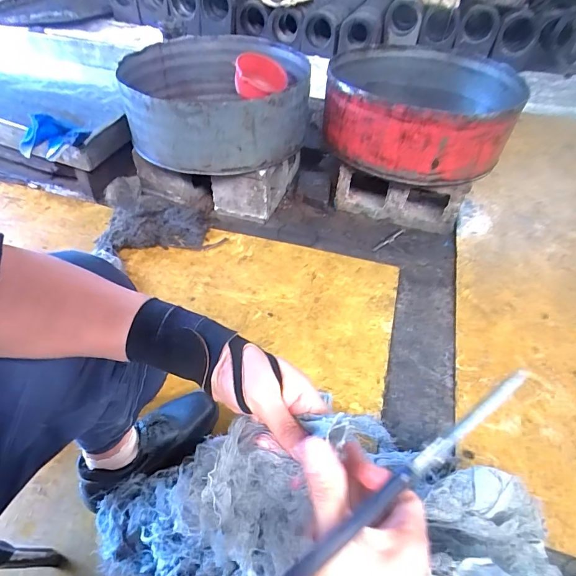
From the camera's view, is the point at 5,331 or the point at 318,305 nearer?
the point at 5,331

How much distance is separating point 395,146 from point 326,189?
12.26 inches

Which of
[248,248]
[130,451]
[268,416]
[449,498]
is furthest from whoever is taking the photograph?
[248,248]

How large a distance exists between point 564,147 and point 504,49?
1.025 meters

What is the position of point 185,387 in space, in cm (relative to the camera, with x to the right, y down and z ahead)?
(-22.6, 21.8, 83.6)

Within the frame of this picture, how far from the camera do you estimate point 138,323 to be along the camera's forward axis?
1.012ft

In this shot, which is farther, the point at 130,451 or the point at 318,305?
the point at 318,305

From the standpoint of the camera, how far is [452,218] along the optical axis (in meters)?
1.143

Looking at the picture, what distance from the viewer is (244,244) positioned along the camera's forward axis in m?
1.127

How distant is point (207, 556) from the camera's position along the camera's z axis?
1.856ft

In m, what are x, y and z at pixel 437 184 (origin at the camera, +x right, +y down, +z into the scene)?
(0.414, -0.288, 1.055)

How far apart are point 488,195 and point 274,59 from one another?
862mm

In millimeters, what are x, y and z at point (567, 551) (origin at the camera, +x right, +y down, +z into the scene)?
(468, 441, 637)

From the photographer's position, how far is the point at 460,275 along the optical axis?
1.053m

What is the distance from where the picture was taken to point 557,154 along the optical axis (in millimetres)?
1565

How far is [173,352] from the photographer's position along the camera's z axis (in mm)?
316

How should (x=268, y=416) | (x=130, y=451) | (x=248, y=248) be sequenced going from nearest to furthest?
(x=268, y=416) → (x=130, y=451) → (x=248, y=248)

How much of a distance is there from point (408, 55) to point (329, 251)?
2.495ft

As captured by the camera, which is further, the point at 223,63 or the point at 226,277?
the point at 223,63

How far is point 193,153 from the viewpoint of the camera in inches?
39.60

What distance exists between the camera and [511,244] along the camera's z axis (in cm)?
115.4

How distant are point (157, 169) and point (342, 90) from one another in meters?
0.603

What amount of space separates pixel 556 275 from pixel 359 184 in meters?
0.631
